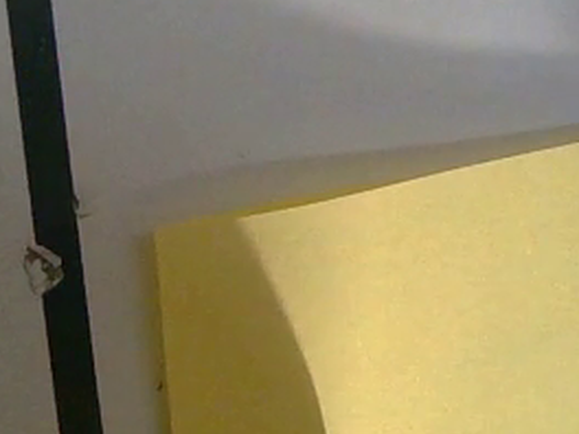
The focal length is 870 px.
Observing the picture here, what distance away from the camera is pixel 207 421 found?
87 mm

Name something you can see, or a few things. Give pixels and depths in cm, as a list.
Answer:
- paper (514, 325): 11.2 cm

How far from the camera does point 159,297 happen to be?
3.28 inches

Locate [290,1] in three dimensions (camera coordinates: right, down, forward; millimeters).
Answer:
(0, -23, 91)

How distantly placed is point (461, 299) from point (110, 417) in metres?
0.05

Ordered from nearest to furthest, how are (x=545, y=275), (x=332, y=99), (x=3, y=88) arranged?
1. (x=3, y=88)
2. (x=332, y=99)
3. (x=545, y=275)

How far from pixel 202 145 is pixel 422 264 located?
32 mm

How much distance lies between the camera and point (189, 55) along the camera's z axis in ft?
0.28

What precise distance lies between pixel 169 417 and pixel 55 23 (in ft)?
0.12

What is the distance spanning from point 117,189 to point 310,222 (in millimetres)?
22

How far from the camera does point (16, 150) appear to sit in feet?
0.25

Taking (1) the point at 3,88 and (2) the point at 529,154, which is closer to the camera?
(1) the point at 3,88

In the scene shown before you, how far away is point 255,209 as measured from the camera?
89 mm

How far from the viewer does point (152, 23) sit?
3.22 inches

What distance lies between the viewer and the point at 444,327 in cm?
10.5

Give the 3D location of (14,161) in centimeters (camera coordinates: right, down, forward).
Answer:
(-2.3, -0.5, 7.5)

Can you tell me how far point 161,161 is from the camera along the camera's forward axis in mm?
83

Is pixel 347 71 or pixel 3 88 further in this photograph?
pixel 347 71
